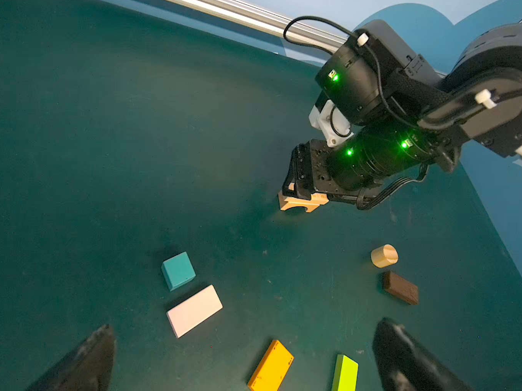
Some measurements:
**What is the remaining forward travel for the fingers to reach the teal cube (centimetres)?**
16.5

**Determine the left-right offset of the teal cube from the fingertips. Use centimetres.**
7.2 to the left

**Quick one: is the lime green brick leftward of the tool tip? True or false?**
false

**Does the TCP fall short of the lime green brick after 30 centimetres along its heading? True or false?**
false

